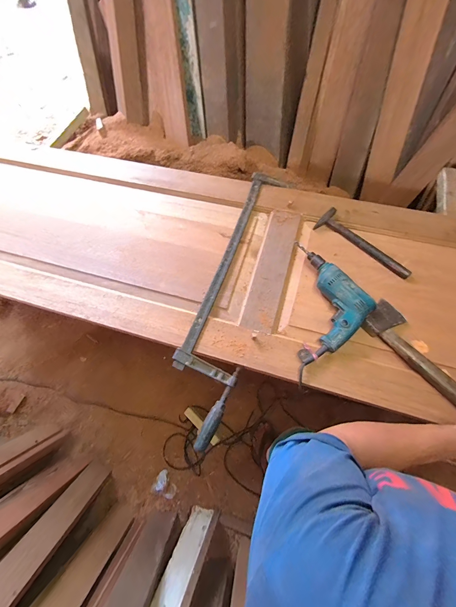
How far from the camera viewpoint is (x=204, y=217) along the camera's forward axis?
2.927 ft

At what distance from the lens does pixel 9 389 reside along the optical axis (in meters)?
1.472

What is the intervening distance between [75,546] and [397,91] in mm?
2109

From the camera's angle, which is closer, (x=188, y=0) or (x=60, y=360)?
(x=188, y=0)

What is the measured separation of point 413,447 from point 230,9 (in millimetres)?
1345

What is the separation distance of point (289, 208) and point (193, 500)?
129.5 cm

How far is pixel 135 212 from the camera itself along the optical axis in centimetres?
92.1

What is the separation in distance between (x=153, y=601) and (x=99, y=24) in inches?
88.16

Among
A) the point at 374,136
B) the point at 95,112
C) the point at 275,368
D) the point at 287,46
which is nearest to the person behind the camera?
the point at 275,368

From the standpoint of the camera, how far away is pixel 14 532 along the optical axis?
3.234 feet

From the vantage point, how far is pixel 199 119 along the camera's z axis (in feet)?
4.018

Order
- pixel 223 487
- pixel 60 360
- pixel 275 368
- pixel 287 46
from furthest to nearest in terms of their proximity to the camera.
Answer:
1. pixel 60 360
2. pixel 223 487
3. pixel 287 46
4. pixel 275 368

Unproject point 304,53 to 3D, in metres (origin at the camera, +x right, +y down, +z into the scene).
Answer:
(0.288, -0.948, 1.047)

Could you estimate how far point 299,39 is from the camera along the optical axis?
3.394ft

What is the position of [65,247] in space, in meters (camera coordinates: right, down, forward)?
(-0.515, -0.179, 0.875)

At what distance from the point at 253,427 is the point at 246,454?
124mm

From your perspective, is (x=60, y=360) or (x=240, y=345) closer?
(x=240, y=345)

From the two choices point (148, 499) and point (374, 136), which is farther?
point (148, 499)

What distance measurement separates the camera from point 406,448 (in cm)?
42.7

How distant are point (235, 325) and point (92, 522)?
1.174 metres

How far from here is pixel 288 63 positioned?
104.3cm

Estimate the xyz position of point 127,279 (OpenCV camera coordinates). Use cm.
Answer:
(-29.3, -6.9, 80.6)

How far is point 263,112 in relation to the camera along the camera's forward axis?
1.153 metres
